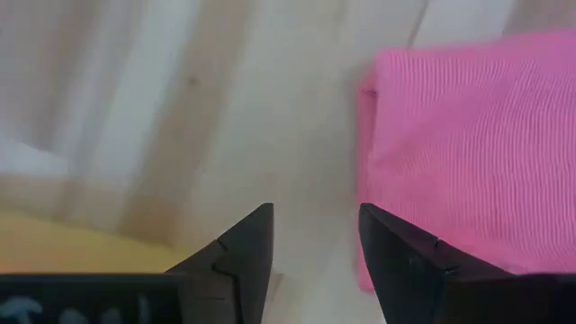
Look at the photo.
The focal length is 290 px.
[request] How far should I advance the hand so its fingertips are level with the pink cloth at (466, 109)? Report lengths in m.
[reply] 0.072
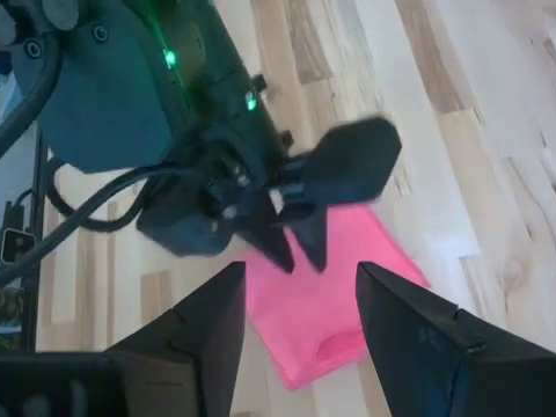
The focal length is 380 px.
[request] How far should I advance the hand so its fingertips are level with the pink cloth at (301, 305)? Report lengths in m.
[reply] 0.214
